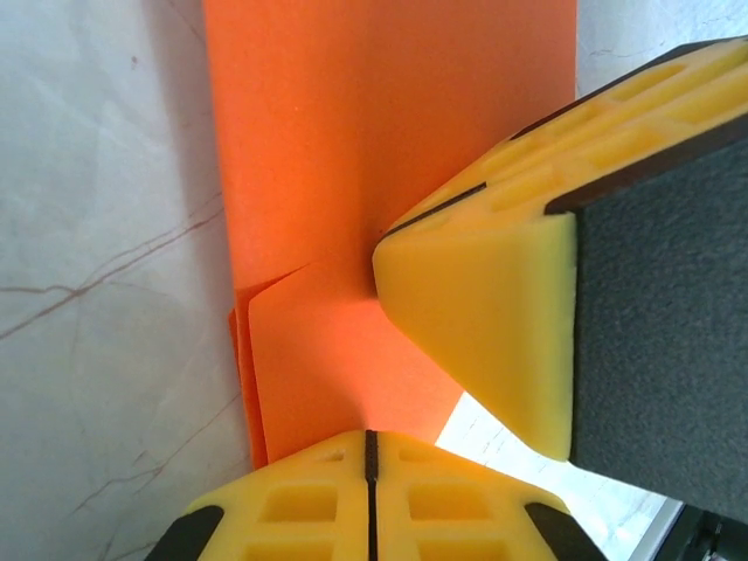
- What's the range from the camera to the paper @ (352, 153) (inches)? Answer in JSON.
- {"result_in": 3.0}
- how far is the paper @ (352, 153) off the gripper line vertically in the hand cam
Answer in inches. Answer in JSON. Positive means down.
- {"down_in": -2.3}
